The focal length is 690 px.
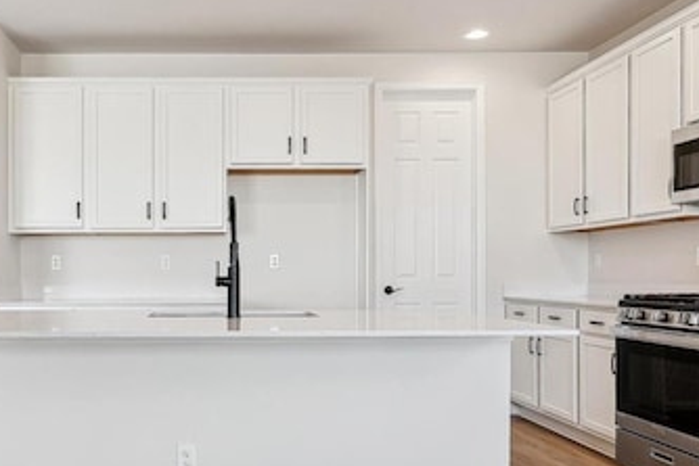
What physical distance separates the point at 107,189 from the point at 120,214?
0.60 ft

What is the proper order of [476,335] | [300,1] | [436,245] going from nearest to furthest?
[476,335] → [300,1] → [436,245]

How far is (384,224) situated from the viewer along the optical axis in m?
4.91

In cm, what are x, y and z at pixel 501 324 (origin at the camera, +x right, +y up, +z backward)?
(51, -32, -243)

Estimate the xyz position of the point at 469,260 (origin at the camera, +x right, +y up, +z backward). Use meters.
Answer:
(0.84, -0.21, -5.06)

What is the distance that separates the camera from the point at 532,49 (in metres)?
5.19

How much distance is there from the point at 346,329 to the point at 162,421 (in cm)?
77

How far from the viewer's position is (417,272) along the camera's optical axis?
196 inches

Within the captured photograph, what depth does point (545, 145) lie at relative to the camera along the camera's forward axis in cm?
518

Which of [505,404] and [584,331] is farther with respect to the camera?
[584,331]

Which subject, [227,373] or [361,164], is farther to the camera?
[361,164]

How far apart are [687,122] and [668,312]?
1.02 meters

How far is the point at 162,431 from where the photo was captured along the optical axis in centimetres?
238

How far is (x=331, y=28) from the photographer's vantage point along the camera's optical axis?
14.8 ft

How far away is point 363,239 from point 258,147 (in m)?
0.99

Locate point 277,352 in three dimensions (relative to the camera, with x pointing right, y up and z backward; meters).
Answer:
(-0.27, -0.44, -2.48)

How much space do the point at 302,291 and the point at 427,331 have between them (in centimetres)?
277

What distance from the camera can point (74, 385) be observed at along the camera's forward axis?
2.36 meters

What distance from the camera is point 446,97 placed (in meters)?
5.14

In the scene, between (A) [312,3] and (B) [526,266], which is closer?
(A) [312,3]

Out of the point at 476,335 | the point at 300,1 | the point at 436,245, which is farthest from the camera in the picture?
the point at 436,245

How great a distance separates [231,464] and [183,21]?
290cm

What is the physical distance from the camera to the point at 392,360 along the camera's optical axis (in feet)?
8.27
